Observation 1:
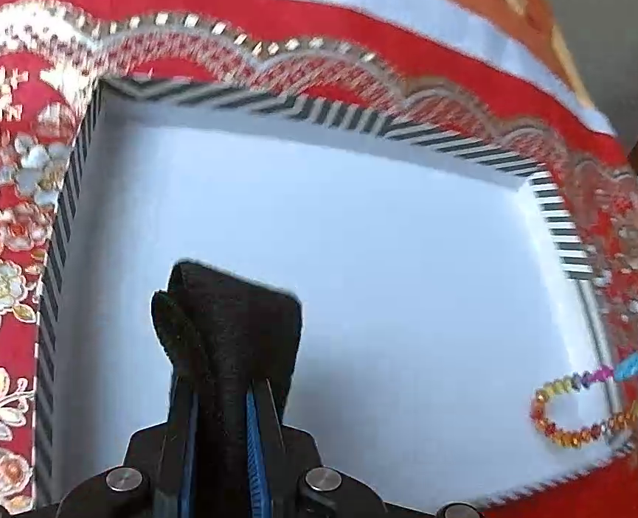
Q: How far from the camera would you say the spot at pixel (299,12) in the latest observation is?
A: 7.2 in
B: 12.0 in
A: B: 12.0 in
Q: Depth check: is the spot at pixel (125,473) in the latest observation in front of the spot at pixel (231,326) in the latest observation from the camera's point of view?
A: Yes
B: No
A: A: Yes
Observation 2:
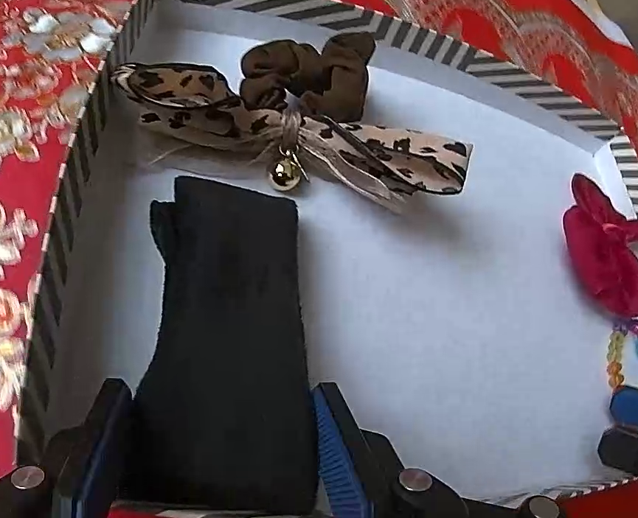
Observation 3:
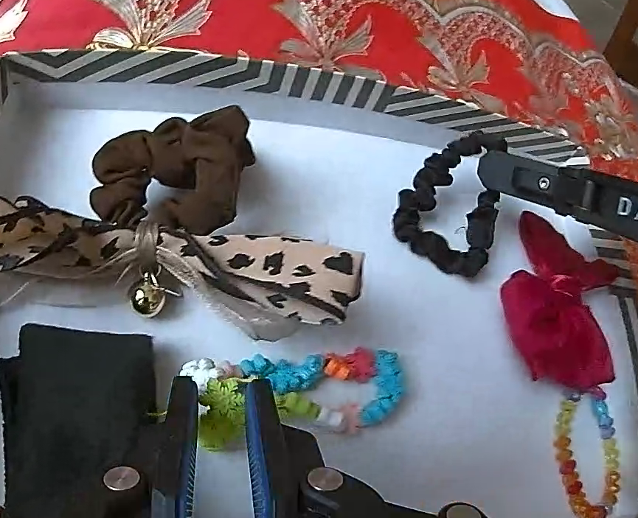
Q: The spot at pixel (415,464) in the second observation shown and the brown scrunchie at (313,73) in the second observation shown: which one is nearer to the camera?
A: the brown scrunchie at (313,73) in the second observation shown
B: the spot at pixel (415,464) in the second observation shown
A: B: the spot at pixel (415,464) in the second observation shown
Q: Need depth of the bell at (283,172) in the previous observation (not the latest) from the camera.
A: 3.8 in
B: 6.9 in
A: B: 6.9 in
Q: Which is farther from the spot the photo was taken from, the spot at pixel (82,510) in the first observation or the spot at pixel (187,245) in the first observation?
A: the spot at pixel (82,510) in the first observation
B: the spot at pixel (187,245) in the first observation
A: B: the spot at pixel (187,245) in the first observation
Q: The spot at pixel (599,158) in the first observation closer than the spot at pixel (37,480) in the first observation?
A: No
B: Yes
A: A: No
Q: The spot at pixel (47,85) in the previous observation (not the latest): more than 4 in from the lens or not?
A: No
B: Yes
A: B: Yes
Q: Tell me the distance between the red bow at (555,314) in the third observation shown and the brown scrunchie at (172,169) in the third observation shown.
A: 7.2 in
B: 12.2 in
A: A: 7.2 in
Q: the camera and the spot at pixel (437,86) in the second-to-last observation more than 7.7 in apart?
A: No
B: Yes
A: B: Yes
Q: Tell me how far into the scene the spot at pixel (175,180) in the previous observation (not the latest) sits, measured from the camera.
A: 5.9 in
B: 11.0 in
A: A: 5.9 in
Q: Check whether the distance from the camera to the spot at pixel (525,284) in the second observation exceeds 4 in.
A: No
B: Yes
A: B: Yes
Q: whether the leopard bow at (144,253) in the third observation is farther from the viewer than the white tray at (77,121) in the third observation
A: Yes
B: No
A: B: No
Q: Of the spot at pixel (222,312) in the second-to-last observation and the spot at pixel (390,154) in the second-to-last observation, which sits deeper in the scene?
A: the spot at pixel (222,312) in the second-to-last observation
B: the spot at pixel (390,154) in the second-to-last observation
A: B: the spot at pixel (390,154) in the second-to-last observation
